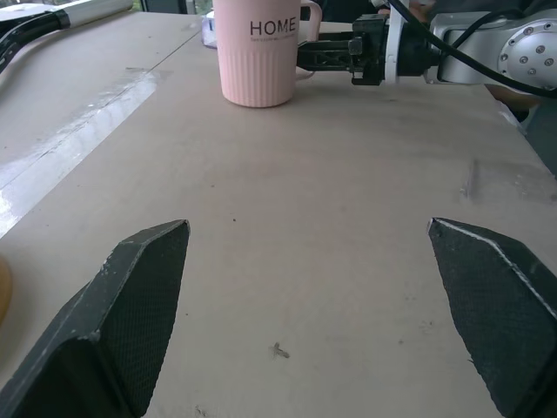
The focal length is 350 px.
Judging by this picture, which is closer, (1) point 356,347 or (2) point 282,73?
(1) point 356,347

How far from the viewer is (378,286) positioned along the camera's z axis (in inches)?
7.33

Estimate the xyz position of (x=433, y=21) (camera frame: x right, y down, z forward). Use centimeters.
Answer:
(13.6, -16.6, 29.6)

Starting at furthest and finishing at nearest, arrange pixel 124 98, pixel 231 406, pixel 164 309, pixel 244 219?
pixel 124 98 → pixel 244 219 → pixel 231 406 → pixel 164 309

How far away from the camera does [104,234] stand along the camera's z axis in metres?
0.212

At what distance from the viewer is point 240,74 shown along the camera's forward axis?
0.312 metres

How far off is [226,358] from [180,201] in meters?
0.117

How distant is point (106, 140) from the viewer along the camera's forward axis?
0.298m

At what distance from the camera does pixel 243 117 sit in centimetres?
32.8

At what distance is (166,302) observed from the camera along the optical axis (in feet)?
0.270

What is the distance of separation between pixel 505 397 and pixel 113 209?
0.751ft

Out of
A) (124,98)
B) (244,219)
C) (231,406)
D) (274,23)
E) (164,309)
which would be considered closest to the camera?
(164,309)

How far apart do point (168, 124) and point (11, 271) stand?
7.02 inches

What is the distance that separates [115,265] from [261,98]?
0.286m

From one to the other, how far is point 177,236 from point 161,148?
0.705ft

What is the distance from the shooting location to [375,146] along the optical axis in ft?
0.944

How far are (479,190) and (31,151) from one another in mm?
359

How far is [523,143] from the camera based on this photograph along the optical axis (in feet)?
0.969

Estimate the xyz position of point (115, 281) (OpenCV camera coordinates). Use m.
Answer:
(-0.031, 0.013, 0.064)

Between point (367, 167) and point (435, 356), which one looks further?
point (367, 167)

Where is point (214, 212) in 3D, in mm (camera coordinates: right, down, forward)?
(-43, 2, 228)

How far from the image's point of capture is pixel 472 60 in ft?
0.908
